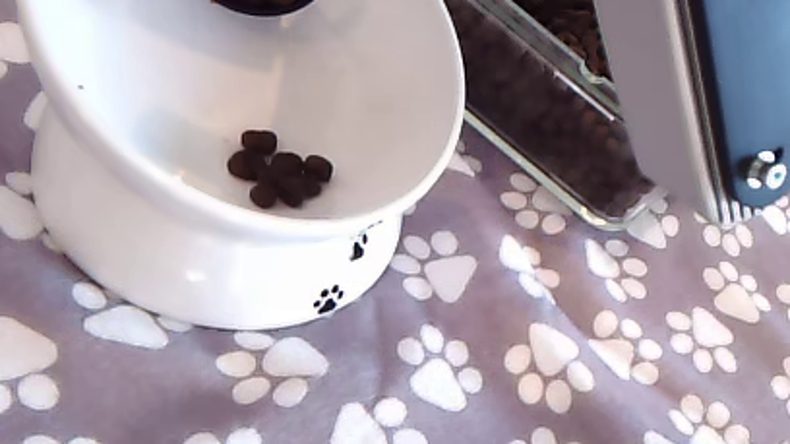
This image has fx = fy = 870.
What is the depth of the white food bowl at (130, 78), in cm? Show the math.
Physical span ≈ 12.4 cm
Edges: (43, 87), (463, 87)
Span in pixels = 463 - 43 = 420 px
Depth = focal length · physical span / span in pixels = 870 · 12.4 / 420 = 25.7 cm
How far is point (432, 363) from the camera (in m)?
0.298
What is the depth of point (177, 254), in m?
0.250
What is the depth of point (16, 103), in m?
0.288
